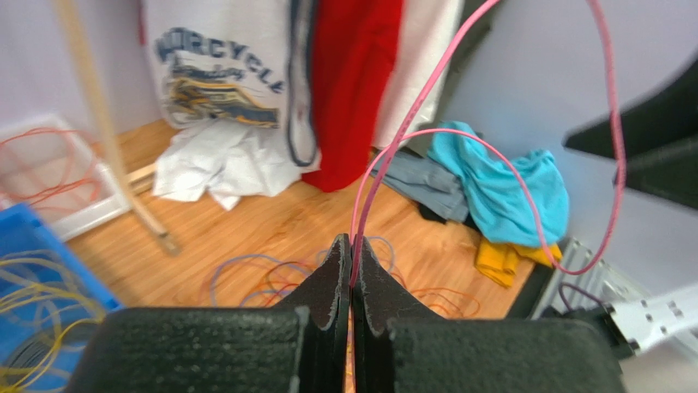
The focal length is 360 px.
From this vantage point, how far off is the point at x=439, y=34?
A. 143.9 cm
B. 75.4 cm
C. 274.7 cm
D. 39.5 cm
D
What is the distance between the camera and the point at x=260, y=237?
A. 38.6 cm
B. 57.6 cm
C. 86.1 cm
B
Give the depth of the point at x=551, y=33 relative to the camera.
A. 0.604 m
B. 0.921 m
A
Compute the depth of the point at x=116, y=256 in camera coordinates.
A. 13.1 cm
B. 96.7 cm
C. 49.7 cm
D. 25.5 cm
C
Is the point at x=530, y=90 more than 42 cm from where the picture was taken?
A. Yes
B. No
A
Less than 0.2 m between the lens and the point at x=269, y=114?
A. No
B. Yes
A
